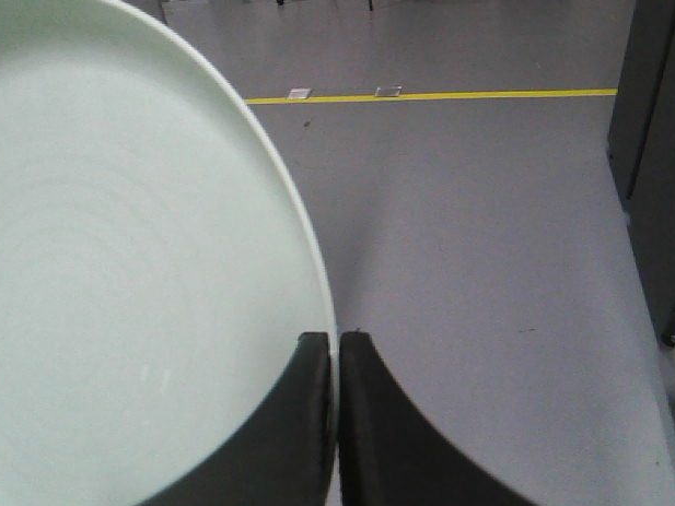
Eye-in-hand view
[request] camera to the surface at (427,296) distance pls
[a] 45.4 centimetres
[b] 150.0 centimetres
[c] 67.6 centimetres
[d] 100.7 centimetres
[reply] [b]
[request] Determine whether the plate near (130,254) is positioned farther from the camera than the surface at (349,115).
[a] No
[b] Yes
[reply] [a]
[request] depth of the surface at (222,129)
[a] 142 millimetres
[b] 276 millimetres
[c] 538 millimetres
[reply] [a]
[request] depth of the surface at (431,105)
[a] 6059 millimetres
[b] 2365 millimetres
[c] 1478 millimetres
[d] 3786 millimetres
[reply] [b]
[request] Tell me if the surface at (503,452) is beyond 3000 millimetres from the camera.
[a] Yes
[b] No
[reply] [b]
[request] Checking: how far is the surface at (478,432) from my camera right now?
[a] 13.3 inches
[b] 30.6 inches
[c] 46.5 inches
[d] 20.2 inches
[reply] [c]
